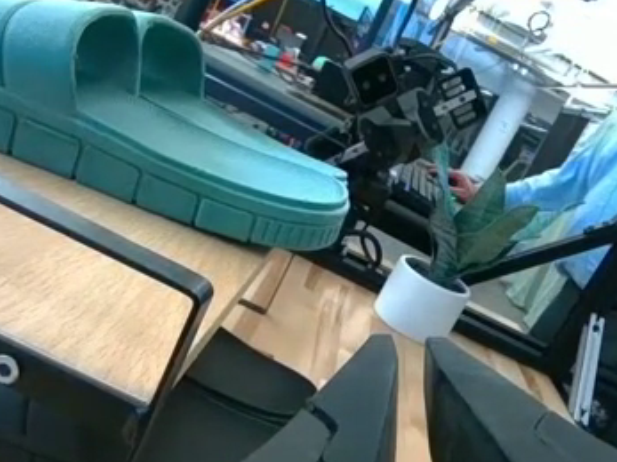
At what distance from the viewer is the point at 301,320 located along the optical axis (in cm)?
61.2

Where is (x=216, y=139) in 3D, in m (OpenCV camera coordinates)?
(-0.048, -0.048, 0.312)

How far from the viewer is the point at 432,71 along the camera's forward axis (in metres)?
0.604

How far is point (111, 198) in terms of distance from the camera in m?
0.265

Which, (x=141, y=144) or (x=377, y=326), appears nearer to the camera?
(x=141, y=144)

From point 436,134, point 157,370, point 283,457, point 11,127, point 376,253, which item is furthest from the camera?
point 376,253

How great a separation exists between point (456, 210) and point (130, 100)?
1.432ft

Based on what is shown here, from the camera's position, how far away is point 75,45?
0.797 ft

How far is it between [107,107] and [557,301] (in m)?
0.701

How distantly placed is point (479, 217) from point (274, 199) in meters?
0.415

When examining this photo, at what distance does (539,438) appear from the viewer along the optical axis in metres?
0.063

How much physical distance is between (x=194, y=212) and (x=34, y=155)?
7.0 cm

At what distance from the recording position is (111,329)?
0.535ft

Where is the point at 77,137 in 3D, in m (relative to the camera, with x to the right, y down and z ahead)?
(-0.097, -0.039, 0.254)

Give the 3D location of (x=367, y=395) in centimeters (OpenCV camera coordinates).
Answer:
(0.8, 2.2, 7.6)

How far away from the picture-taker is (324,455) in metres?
0.060

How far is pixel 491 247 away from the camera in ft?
2.132

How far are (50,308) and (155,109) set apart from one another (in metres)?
0.175

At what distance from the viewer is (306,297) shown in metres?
0.673

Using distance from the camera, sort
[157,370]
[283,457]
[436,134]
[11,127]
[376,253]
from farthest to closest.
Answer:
[376,253]
[436,134]
[11,127]
[157,370]
[283,457]

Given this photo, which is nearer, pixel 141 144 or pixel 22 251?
pixel 22 251

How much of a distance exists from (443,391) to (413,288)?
596 mm

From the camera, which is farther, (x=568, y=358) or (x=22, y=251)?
(x=568, y=358)
